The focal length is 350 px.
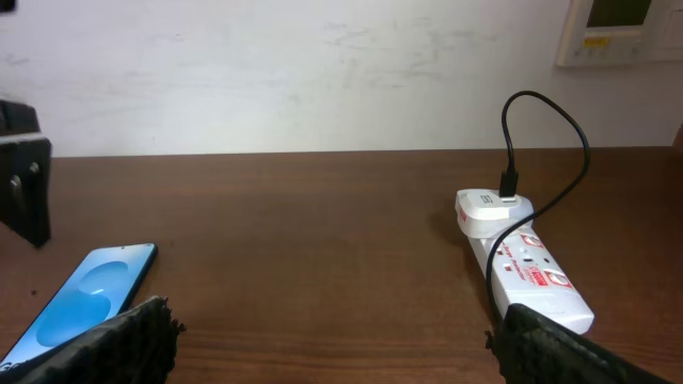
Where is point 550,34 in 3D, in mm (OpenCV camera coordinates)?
(323, -238, 522)

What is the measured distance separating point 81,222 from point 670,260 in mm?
688

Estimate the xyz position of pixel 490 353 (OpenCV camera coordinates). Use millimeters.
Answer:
(119, 128, 269)

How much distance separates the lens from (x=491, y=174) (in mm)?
534

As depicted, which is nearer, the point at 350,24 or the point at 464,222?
the point at 464,222

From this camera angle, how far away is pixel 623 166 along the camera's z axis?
54.3 cm

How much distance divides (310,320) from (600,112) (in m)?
0.60

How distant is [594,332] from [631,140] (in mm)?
487

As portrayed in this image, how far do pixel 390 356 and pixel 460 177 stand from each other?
331mm

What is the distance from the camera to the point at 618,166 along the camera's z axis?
54.4 cm

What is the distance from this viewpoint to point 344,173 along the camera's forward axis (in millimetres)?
554

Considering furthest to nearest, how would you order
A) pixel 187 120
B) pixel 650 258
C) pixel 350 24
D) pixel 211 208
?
pixel 187 120 → pixel 350 24 → pixel 211 208 → pixel 650 258

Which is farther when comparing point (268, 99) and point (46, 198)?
point (268, 99)

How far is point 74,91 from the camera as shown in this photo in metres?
0.59

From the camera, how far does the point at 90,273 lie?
13.84 inches

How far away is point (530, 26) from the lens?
518mm

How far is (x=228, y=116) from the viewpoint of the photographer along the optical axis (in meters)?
0.60
